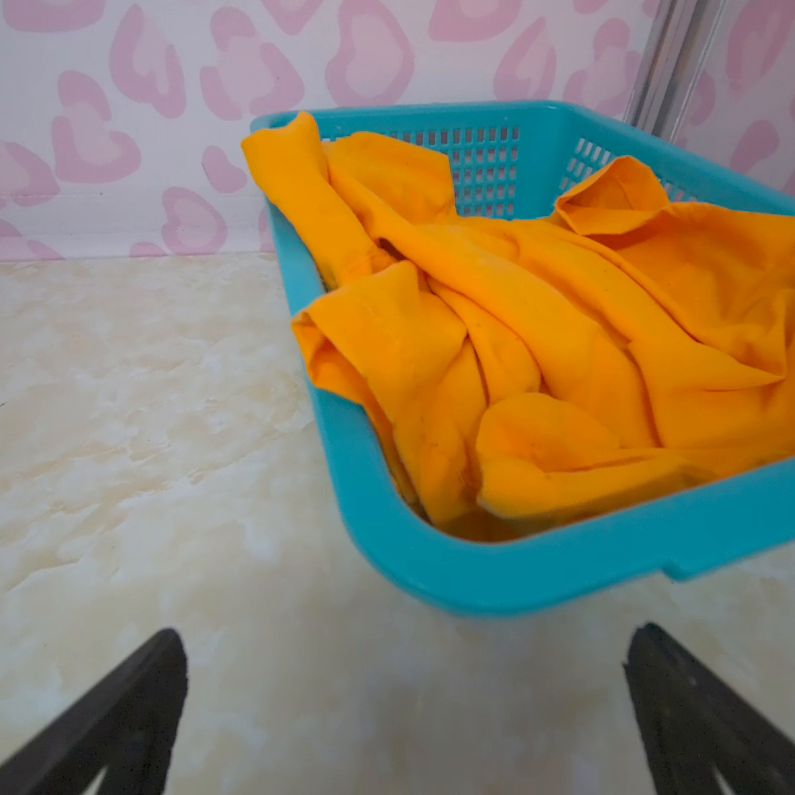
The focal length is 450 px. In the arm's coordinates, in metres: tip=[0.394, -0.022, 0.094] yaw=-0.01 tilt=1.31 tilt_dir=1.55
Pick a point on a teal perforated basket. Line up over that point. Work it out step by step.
Teal perforated basket: at (667, 550)
Spot straight below the gripper: (396, 756)
Gap right in the image ≈ 0.056 m
Gap up in the image ≈ 0.011 m
Image right, in the arm's axes = (cos(yaw), sin(yaw)) = (cos(-0.01), sin(-0.01)) = (1.000, -0.010)
Image up, in the arm's axes = (-sin(yaw), cos(yaw)) = (0.010, 1.000)
Move = gap right × image right + gap up × image up = 0.056 × (1.000, -0.010) + 0.011 × (0.010, 1.000) = (0.056, 0.010) m
Target = tip + move = (0.394, -0.022) + (0.056, 0.010) = (0.450, -0.012) m
Distance to move = √(0.056² + 0.010²) = 0.057 m
Lined up already (within 0.02 m)? 0.057 ≥ 0.02, so no
